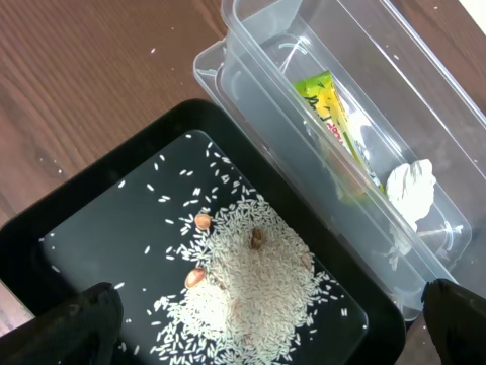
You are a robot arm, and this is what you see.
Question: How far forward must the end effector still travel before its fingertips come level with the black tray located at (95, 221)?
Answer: Around 6.0in

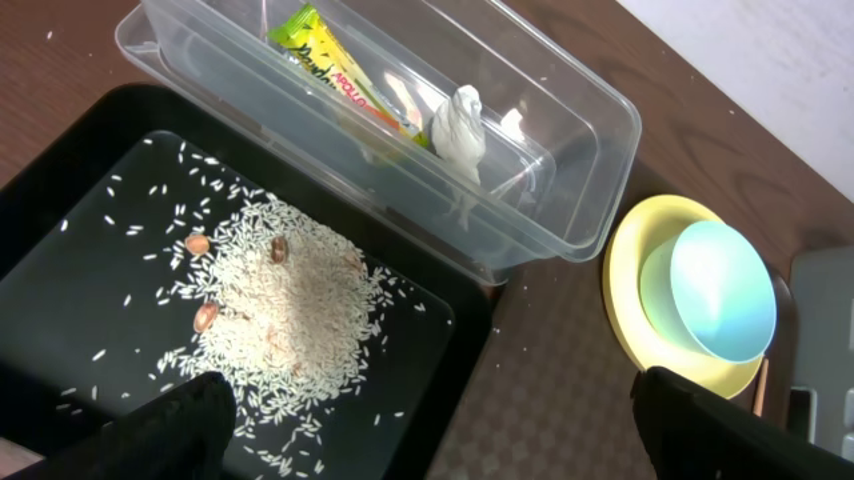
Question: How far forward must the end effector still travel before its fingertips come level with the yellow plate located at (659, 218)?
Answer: Around 12.7in

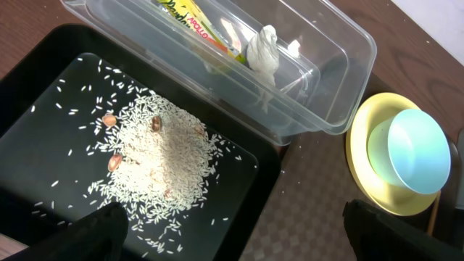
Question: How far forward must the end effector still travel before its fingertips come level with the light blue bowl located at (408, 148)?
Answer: Around 10.0in

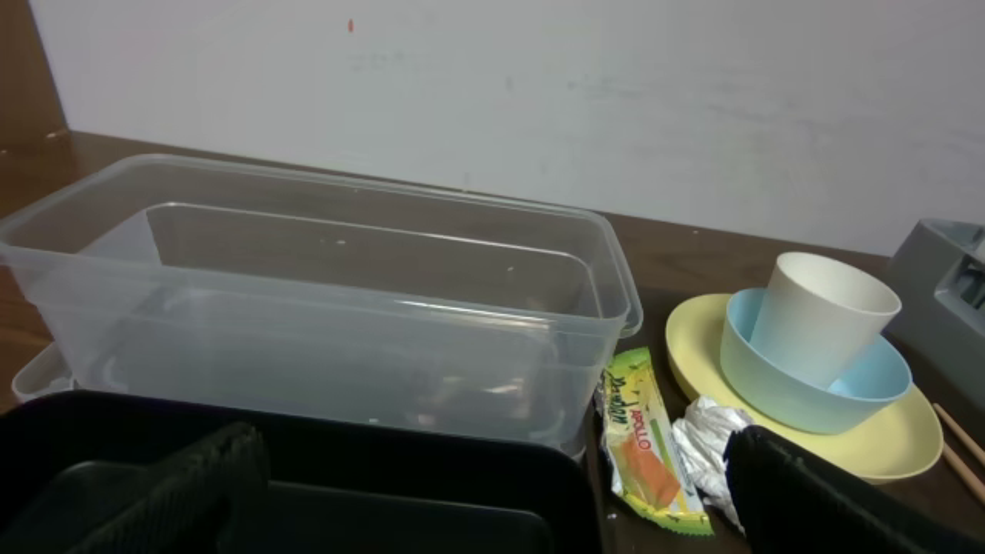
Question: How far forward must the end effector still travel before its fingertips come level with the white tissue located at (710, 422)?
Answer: Around 6.0in

